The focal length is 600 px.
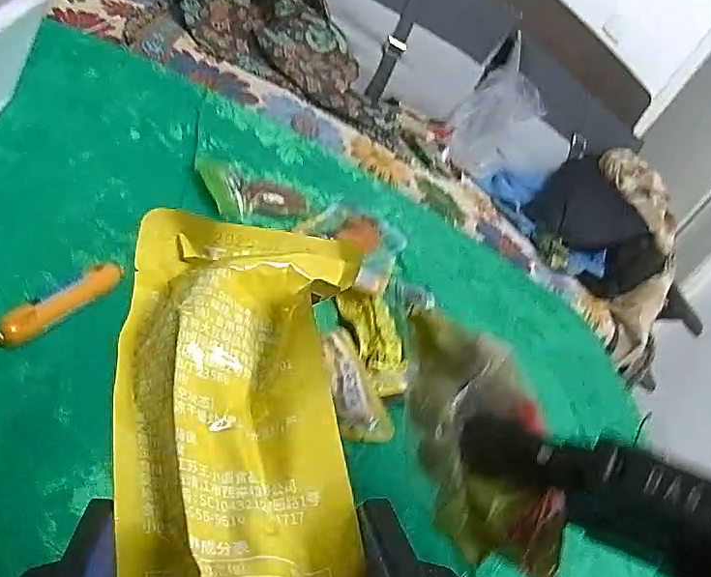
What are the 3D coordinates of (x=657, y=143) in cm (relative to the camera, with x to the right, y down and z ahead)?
(154.4, -75.4, 268.8)

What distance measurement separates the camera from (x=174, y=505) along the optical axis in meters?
0.11

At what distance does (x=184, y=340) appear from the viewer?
126 mm

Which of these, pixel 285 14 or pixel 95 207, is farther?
pixel 285 14

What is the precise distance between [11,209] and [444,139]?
47.36 inches

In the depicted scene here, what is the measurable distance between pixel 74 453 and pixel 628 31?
2048 millimetres

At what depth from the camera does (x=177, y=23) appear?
3.423 feet

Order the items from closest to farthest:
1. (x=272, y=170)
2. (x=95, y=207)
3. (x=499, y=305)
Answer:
(x=95, y=207) < (x=272, y=170) < (x=499, y=305)

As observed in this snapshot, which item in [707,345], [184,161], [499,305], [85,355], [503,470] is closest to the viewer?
[503,470]

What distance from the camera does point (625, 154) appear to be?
1.61m

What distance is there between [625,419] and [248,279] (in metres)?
0.78

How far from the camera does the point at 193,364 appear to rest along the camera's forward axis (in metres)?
0.12

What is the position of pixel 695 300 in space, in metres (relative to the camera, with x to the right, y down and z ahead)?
(1.567, 0.003, 2.420)

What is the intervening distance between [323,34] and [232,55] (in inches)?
11.70

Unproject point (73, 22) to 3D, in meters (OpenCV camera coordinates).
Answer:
(-0.416, -0.433, 0.796)

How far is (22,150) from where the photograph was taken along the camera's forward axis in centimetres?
37.7

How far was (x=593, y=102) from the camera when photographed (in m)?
1.67

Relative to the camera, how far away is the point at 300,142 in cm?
71.6

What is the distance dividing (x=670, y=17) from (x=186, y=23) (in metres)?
1.61

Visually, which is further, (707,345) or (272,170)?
(707,345)

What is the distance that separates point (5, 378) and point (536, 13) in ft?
5.74

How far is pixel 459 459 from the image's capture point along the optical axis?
256 millimetres

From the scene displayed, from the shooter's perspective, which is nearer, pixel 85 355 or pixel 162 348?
pixel 162 348
